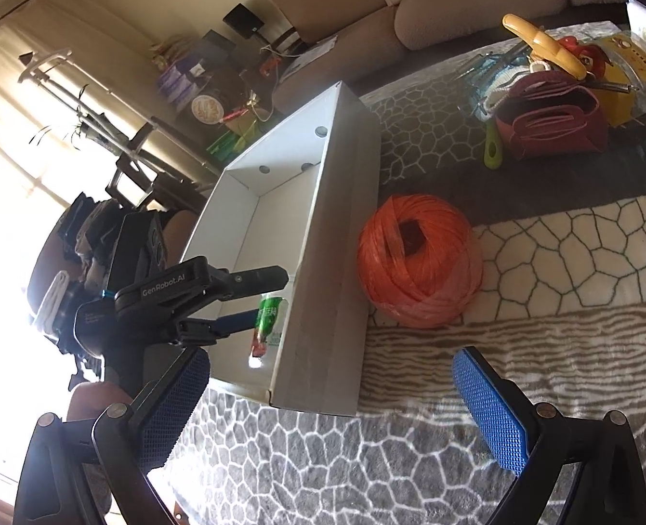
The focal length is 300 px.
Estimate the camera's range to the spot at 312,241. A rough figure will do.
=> 23 centimeters
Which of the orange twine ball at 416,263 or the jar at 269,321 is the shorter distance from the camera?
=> the orange twine ball
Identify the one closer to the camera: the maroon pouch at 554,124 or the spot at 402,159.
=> the maroon pouch at 554,124
